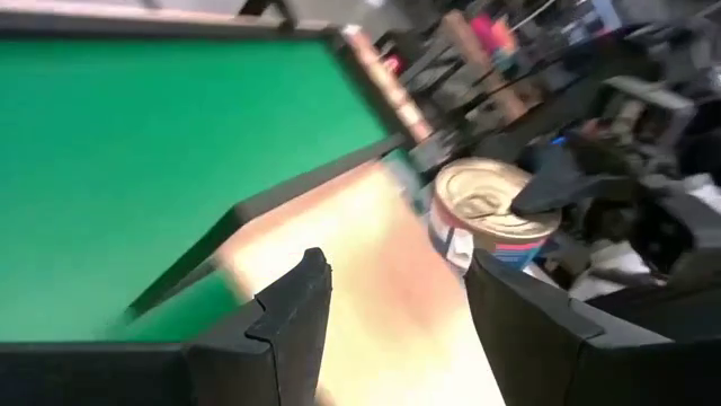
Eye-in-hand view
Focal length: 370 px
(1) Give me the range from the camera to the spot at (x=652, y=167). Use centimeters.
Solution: 23.9 cm
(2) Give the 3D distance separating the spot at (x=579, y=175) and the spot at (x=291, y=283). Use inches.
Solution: 9.9 in
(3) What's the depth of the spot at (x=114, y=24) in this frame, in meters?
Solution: 0.399 m
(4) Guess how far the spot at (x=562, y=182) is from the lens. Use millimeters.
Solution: 254 mm
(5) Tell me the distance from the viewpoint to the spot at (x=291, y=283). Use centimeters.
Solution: 8.2 cm
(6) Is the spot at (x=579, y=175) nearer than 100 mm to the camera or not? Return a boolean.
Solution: false
